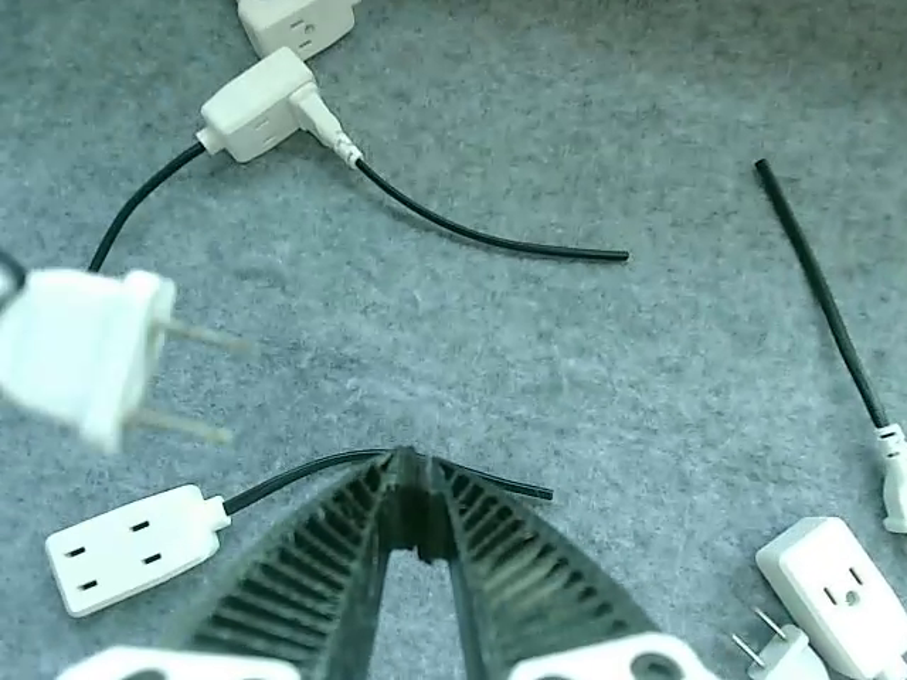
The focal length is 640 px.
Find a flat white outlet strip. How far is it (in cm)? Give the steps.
Position in the image: (132, 550)
Edge pixels: (124, 504), (156, 585)
Apparent size = sqrt((156 - 124)^2 + (585 - 504)^2) = 87 px
Real size ≈ 3.0 cm
Distance = focal length * real size / apparent size = 640 * 3.0 / 87 = 22.1 cm
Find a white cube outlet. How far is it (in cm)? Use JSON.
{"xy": [836, 574], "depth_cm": 22.1}
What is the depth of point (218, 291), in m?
0.272
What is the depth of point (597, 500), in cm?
24.7
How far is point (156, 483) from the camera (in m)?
0.247
